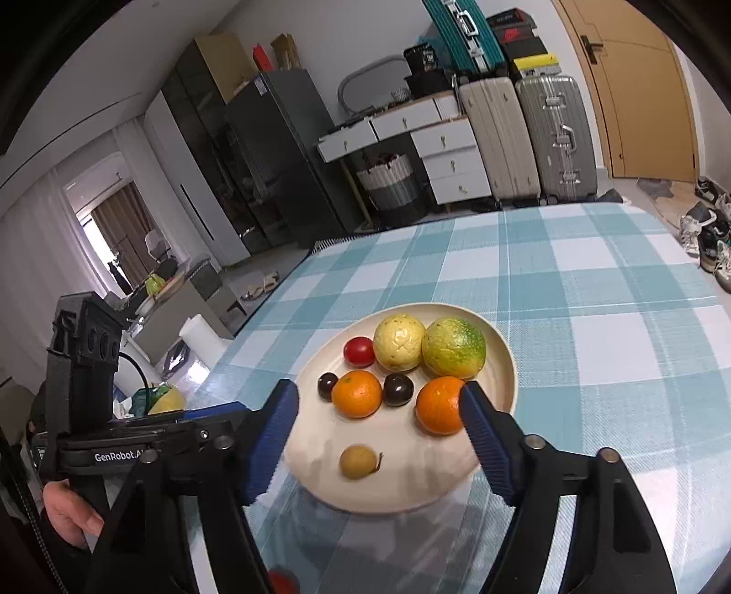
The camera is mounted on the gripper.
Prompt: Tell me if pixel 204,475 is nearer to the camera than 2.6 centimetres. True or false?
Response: false

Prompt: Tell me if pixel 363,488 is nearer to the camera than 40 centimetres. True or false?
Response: true

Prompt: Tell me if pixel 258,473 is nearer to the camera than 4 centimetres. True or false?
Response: false

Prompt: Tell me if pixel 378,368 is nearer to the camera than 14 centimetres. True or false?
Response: false

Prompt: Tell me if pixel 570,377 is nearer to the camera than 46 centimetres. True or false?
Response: true

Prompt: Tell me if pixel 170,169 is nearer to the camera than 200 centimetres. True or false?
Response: false

